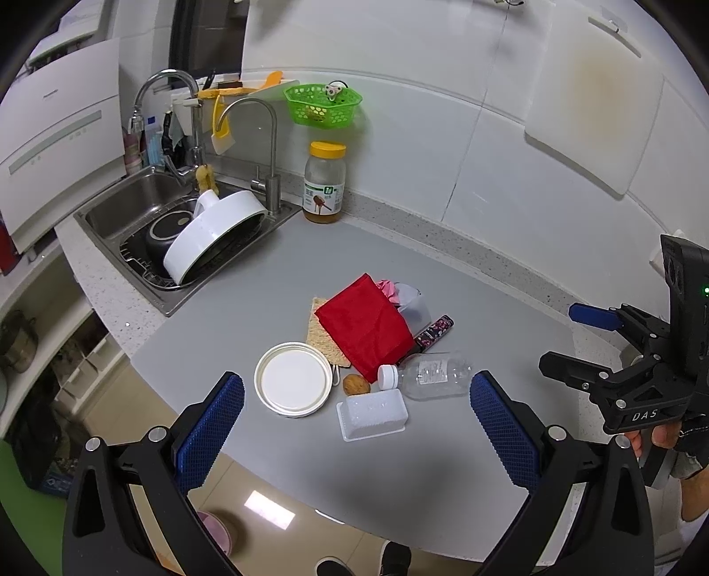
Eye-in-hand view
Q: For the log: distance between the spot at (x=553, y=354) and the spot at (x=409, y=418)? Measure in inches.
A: 9
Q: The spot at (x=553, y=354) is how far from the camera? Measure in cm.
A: 14
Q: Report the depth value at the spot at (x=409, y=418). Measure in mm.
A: 324
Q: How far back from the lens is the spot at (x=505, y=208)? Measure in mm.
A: 464
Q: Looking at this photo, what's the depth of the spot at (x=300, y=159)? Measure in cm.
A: 60
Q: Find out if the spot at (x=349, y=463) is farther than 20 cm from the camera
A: yes
